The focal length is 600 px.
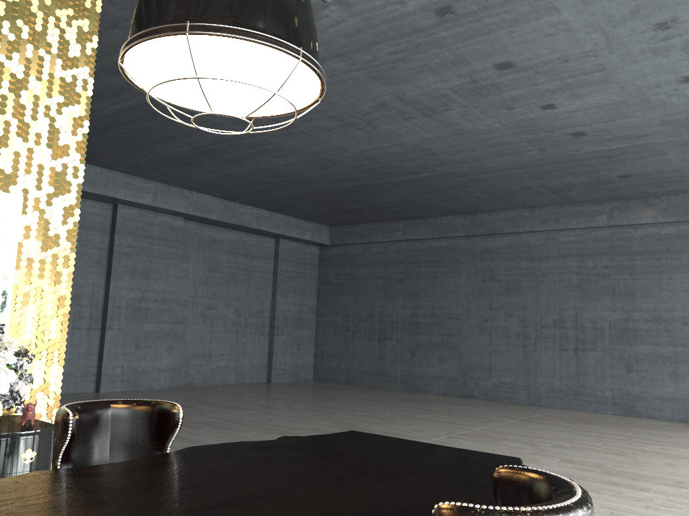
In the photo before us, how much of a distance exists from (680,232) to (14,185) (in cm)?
1151

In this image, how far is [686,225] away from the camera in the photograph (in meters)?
11.6

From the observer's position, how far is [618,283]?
12179 millimetres

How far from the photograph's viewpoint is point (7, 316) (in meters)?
4.25

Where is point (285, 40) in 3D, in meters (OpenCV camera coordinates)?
(-0.16, -0.58, 1.64)

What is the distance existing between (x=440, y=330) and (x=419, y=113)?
771 cm

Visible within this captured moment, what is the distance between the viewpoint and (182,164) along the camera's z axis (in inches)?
432

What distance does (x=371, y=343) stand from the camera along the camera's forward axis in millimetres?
15729

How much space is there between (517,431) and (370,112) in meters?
5.39

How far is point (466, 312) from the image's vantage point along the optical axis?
14159 mm

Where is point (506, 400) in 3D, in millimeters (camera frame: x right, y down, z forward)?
(3605, 3305, 13293)

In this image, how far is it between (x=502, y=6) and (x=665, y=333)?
874 centimetres

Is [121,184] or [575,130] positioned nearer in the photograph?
[575,130]

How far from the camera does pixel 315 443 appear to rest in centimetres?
267

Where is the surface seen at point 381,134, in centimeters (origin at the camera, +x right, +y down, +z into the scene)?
(54, -174, 880)

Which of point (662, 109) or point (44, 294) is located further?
point (662, 109)

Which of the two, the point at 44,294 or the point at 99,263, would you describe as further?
the point at 99,263

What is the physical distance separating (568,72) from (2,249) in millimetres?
5731

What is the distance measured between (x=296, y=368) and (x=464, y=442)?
28.5ft

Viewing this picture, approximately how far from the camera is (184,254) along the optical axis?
13.7m

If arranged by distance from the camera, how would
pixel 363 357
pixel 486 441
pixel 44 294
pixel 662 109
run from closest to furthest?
pixel 44 294, pixel 662 109, pixel 486 441, pixel 363 357

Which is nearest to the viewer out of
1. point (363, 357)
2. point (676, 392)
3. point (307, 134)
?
point (307, 134)

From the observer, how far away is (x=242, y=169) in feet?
36.6
